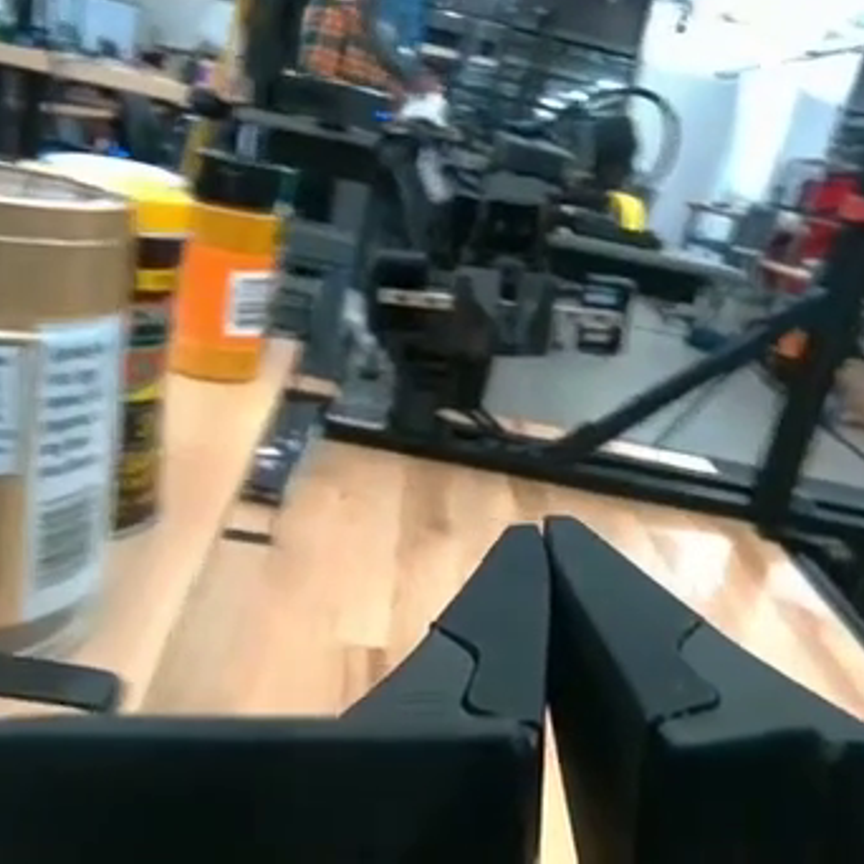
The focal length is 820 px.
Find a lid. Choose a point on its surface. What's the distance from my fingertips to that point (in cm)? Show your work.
Where the fingertips would meet: at (540, 561), depth ~ 11.0 cm
Lid: at (236, 183), depth ~ 40.6 cm
Ahead = object depth - fingertip depth = 40.6 - 11.0 = 29.6 cm
Right of the fingertips ~ -12.3 cm
Down from the fingertips ~ -13.6 cm
Straight-line distance = sqrt(ahead**2 + right**2 + down**2) = sqrt(29.6**2 + (-12.3)**2 + (-13.6)**2) = 34.8 cm
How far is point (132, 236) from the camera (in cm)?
18.9
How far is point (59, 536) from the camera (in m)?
0.192
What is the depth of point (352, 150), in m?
1.064
